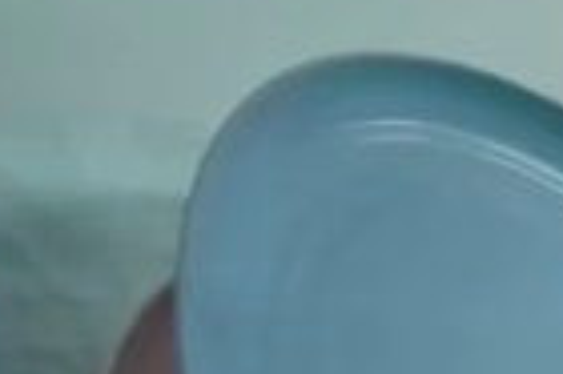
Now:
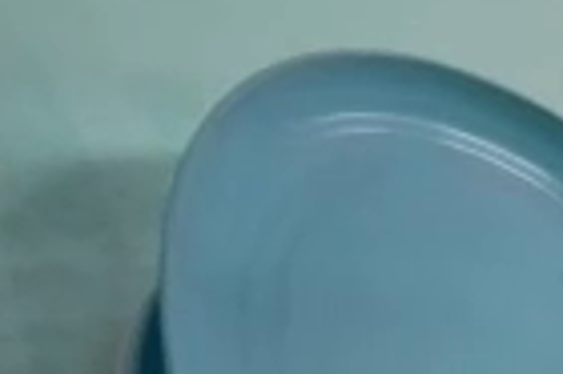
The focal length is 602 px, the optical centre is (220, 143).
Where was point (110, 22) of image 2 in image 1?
[124, 64]
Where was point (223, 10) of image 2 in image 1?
[233, 54]
